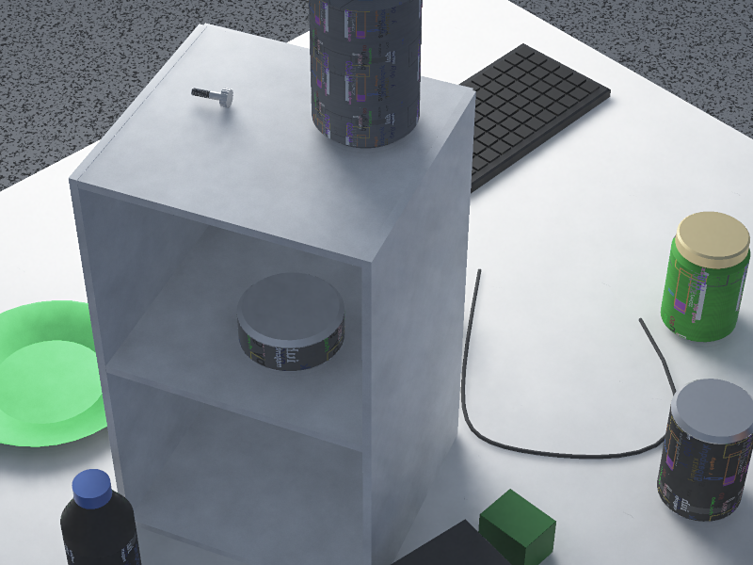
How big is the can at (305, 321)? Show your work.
Real size ≈ 8.3 cm
Opposite edges: (238, 324), (344, 320)
Size in pixels = √((344 − 238)² + (324 − 320)²) = 106 px
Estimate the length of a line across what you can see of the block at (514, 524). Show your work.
Real size ≈ 6.4 cm
Opposite edges: (493, 503), (547, 556)
Size in pixels = √((547 − 493)² + (556 − 503)²) = 76 px
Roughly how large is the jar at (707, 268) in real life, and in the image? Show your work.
Real size ≈ 12.6 cm
Opposite edges: (695, 341), (717, 212)
Size in pixels = √((717 − 695)² + (341 − 212)²) = 131 px
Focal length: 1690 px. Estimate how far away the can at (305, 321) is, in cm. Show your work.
Depth = focal length × real size ÷ size in pixels = 1690 × 8.3 ÷ 106 = 132.3 cm
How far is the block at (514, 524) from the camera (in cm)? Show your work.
Depth = focal length × real size ÷ size in pixels = 1690 × 6.4 ÷ 76 = 142.3 cm
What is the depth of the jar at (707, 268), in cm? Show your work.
Depth = focal length × real size ÷ size in pixels = 1690 × 12.6 ÷ 131 = 162.5 cm
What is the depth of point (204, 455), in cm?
150.9
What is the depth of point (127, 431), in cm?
140.2
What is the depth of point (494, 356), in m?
1.610
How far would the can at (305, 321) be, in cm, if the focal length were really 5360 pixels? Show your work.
Depth = focal length × real size ÷ size in pixels = 5360 × 8.3 ÷ 106 = 419.7 cm
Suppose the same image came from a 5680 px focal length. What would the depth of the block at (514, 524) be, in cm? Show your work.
Depth = focal length × real size ÷ size in pixels = 5680 × 6.4 ÷ 76 = 478.3 cm
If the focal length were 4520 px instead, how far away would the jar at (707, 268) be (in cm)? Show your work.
Depth = focal length × real size ÷ size in pixels = 4520 × 12.6 ÷ 131 = 434.7 cm
